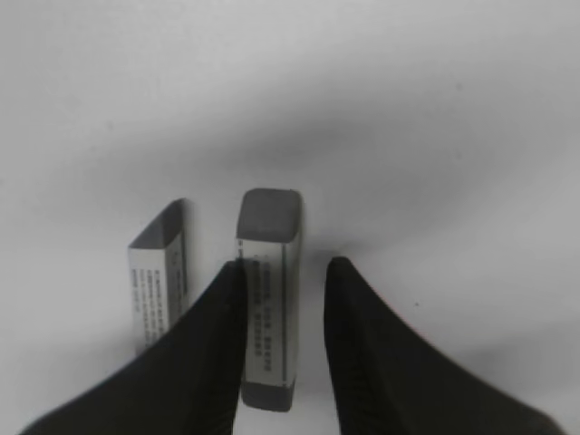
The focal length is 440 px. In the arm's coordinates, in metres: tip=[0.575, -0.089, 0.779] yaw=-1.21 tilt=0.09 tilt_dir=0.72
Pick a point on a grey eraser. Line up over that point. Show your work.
Grey eraser: pixel (269, 300)
Spot straight below the gripper: (287, 293)
Error right in the image ≈ -0.005 m
Error up in the image ≈ -0.001 m
Image right, in the arm's axes = (cos(yaw), sin(yaw)) = (cos(-1.21), sin(-1.21)) = (0.353, -0.936)
Image up, in the arm's axes = (-sin(yaw), cos(yaw)) = (0.936, 0.353)
Move = error right · image right + error up · image up = -0.005 · (0.353, -0.936) + (-0.001) · (0.936, 0.353) = (-0.003, 0.004) m
Target = tip + move = (0.575, -0.089) + (-0.003, 0.004) = (0.572, -0.085) m
Distance to move = √((-0.003)² + 0.004²) = 0.005 m
Already lined up (within 0.02 m)? 0.005 < 0.02, so yes
